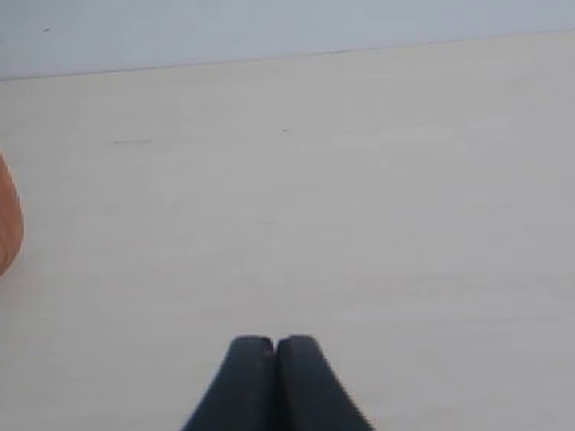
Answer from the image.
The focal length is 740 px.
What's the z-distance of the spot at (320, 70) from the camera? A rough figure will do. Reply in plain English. The range from the camera to the spot at (320, 70) is 26 inches.
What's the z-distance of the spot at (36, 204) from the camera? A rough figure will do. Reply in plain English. The range from the camera to the spot at (36, 204) is 20 inches.
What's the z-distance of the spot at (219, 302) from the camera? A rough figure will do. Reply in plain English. The range from the camera to the spot at (219, 302) is 16 inches.
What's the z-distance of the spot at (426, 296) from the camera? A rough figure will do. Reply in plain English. The range from the camera to the spot at (426, 296) is 16 inches.
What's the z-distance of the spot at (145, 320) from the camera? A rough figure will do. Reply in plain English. The range from the camera to the spot at (145, 320) is 16 inches.
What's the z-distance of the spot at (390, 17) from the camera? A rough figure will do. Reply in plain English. The range from the camera to the spot at (390, 17) is 27 inches.
